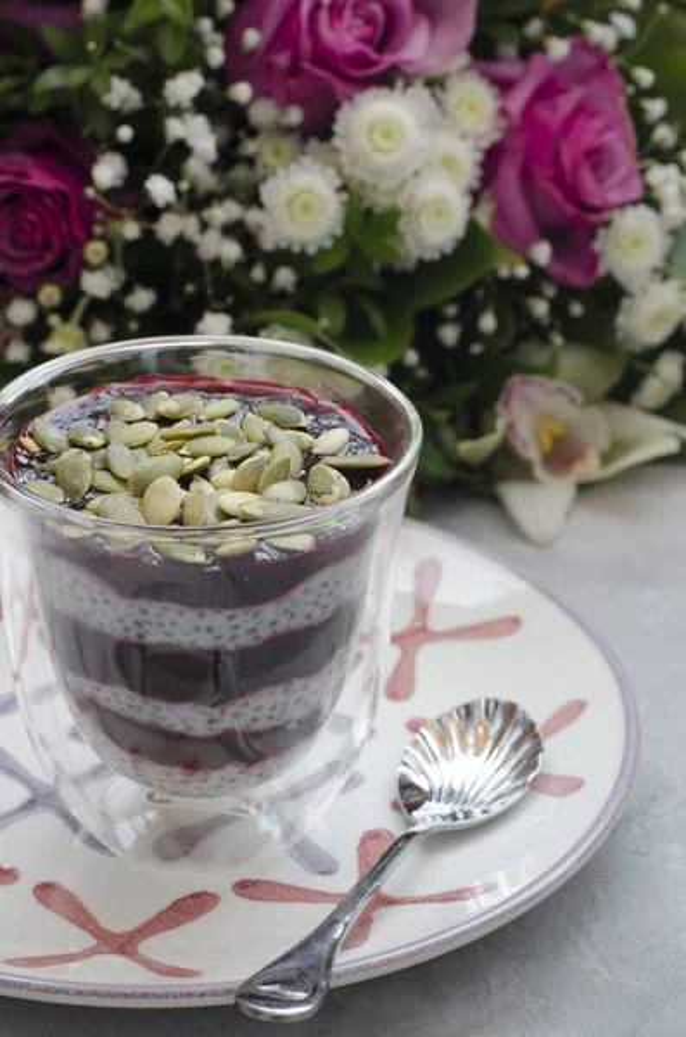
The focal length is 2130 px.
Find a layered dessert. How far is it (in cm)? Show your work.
Position in the image: (208, 588)
Endpoints: (194, 381), (204, 795)
Apparent size = sqrt((204 - 194)^2 + (795 - 381)^2) = 414 px
Real size ≈ 8.0 cm
Distance from the camera = focal length * real size / apparent size = 2130 * 8.0 / 414 = 41.2 cm
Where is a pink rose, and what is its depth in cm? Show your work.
Position in the image: (562, 156)
Endpoints: (558, 280), (574, 38)
Apparent size = sqrt((574 - 558)^2 + (280 - 38)^2) = 243 px
Real size ≈ 6.7 cm
Distance from the camera = focal length * real size / apparent size = 2130 * 6.7 / 243 = 58.7 cm
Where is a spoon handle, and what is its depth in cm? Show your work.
Position in the image: (315, 953)
Endpoints: (260, 1018), (419, 828)
Apparent size = sqrt((419 - 260)^2 + (1018 - 828)^2) = 248 px
Real size ≈ 4.5 cm
Distance from the camera = focal length * real size / apparent size = 2130 * 4.5 / 248 = 38.6 cm
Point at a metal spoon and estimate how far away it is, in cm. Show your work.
Position in the image: (432, 799)
Endpoints: (256, 1017), (519, 709)
Apparent size = sqrt((519 - 256)^2 + (1017 - 709)^2) = 405 px
Real size ≈ 8.5 cm
Distance from the camera = focal length * real size / apparent size = 2130 * 8.5 / 405 = 44.7 cm
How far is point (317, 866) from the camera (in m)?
0.430
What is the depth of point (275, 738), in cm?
42.4
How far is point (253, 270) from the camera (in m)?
0.574
